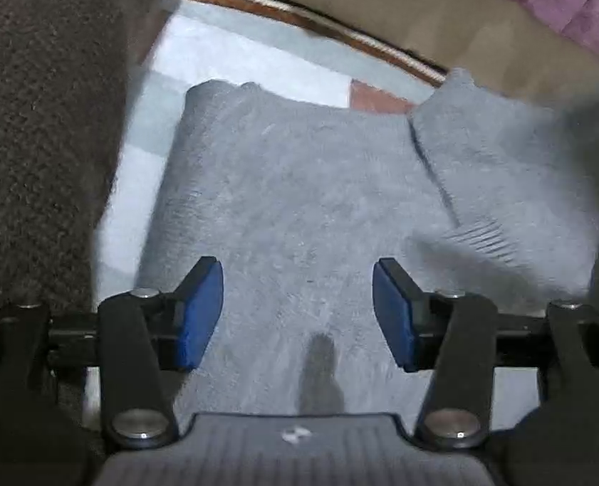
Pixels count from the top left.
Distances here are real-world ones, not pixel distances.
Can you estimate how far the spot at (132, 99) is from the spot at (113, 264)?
Roughly 10.5 centimetres.
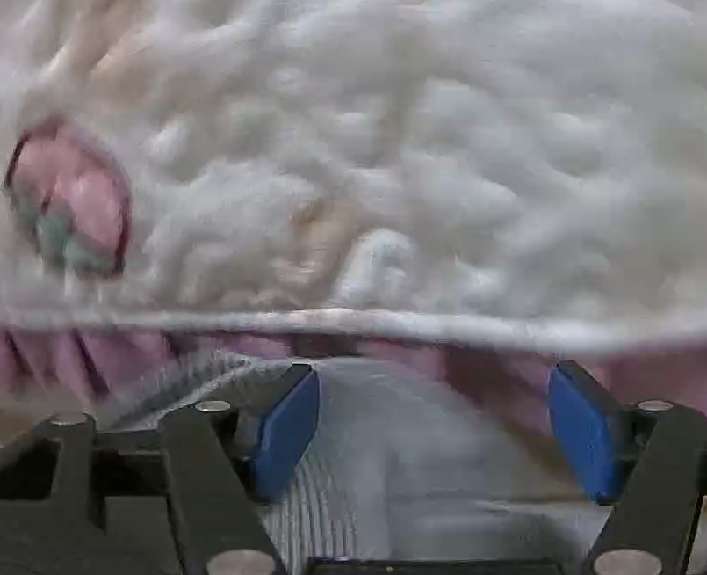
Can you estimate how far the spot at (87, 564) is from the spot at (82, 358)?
Roughly 22.8 centimetres.
